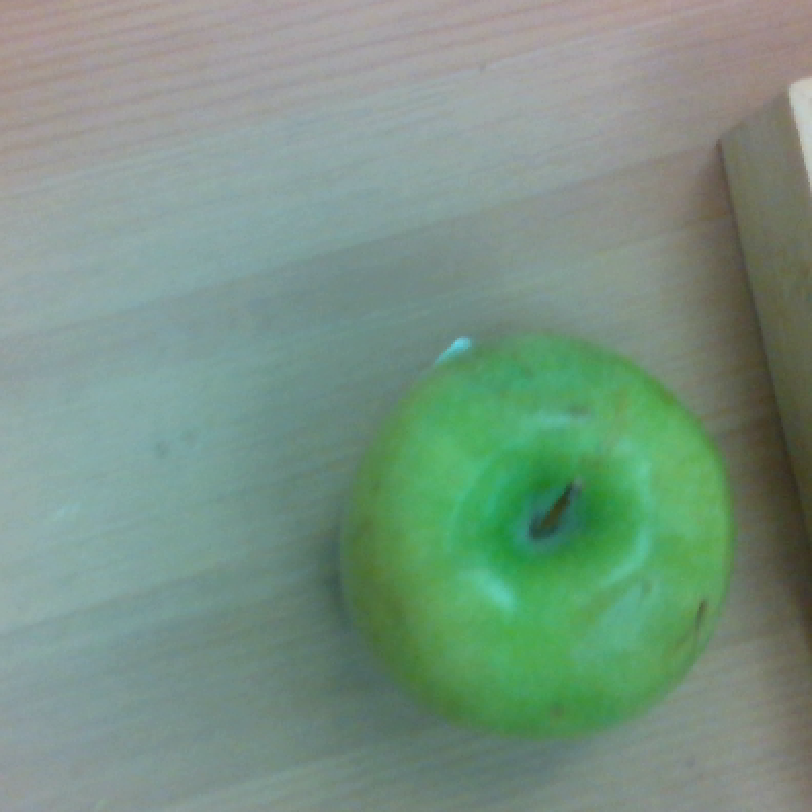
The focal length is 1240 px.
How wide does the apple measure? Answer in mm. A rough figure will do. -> 63
